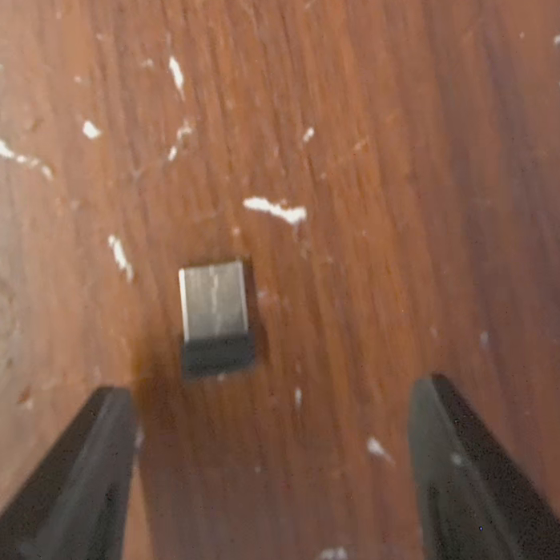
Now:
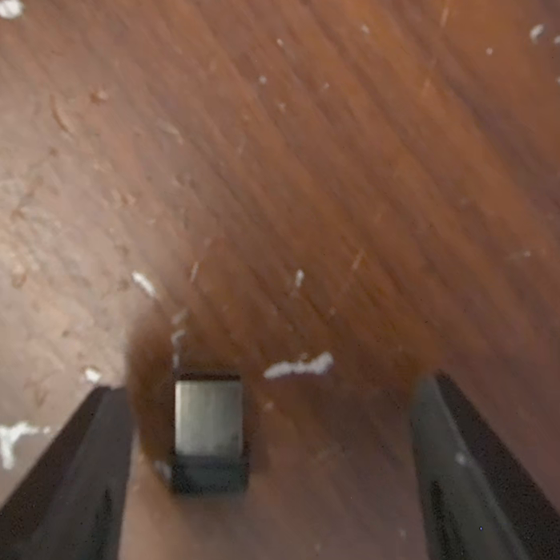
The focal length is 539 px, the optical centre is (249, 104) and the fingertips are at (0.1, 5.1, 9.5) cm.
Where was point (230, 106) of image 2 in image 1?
out of view
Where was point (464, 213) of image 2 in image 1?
[455, 147]
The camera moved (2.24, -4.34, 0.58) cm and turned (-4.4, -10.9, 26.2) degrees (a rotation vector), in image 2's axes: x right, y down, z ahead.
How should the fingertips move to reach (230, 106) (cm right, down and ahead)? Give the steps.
Same point in image 1: out of view, so can't triangulate
Estimated depth: about 10.1 cm
Right of the camera = (x - centre x) * depth / focal length = (230 - 249) * 10.1 / 539 = -0.4 cm
Down from the camera = (y - centre y) * depth / focal length = (106 - 104) * 10.1 / 539 = 0.0 cm
From the fingertips = (right, down, depth) - fingertips = (-0.4, 0.0, 10.1) - (0.1, 5.1, 9.5) = (-0.5, -5.1, 0.6) cm
Between the fingers? no
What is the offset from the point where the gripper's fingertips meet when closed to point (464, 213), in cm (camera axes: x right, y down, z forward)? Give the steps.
Same point in image 1: (455, 147)
Lens distortion: small
Corrected for the turn = (455, 147) rotated by (4.4, 10.9, -26.2) degrees = (569, -21)
Parallax in y = -21 - 213 = -234 px
Pixels from centre = -21 - 104 = -125 px
Depth = (focal length * move down - pixels from centre * move ahead) / parallax = (539 * (-4.34) - (-125) * 0.58) / (-234) = (-2339.26 - (-72.5)) / (-234) = -2266.76 / (-234) = 9.7 cm
Right of the camera: about 3.9 cm
Down from the camera: about 1.8 cm
From the fingertips = (right, down, depth) - fingertips = (3.9, 1.8, 9.7) - (0.1, 5.1, 9.5) = (3.8, -3.3, 0.2) cm
Between the fingers? no
